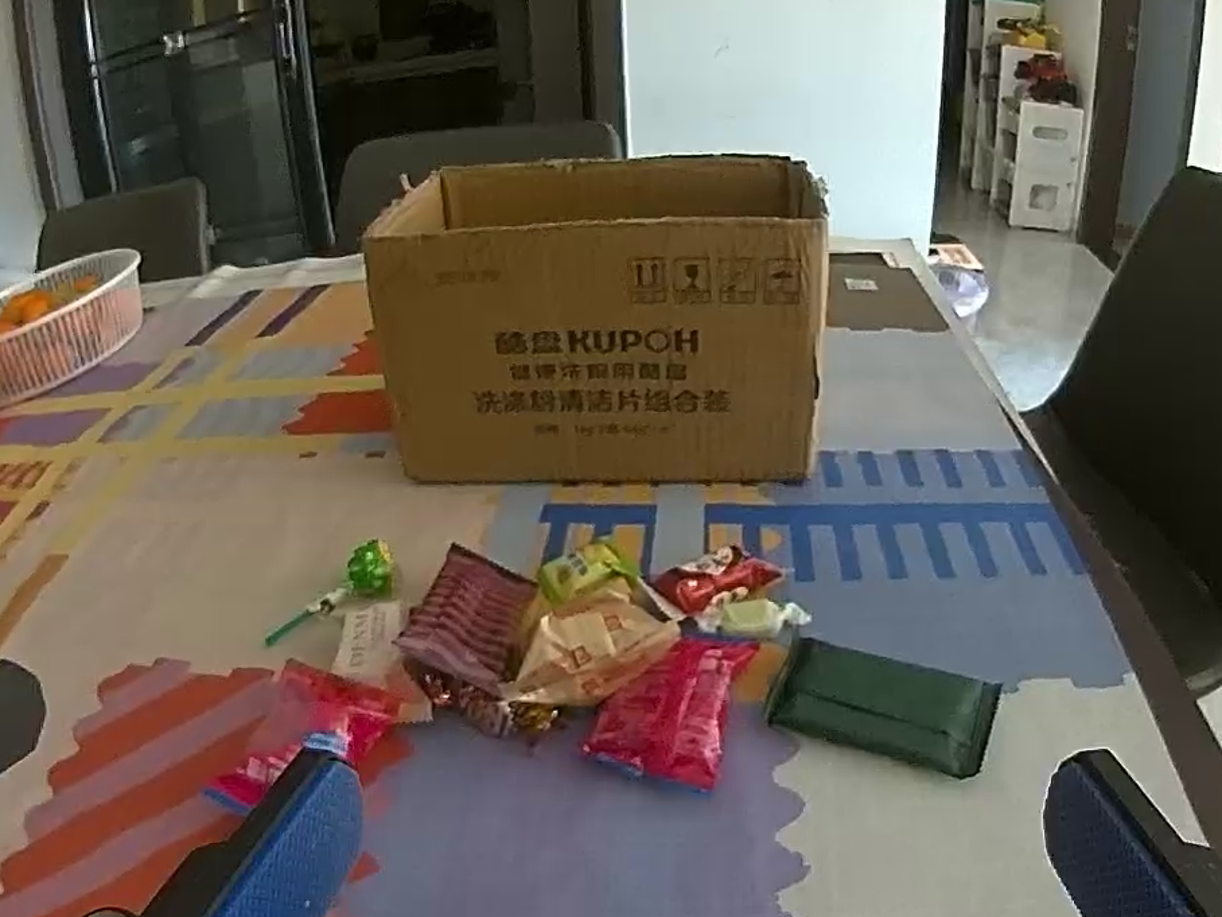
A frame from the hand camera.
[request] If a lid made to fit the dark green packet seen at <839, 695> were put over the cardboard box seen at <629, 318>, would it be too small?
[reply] Yes.
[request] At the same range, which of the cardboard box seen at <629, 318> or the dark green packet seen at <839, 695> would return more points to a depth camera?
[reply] The cardboard box.
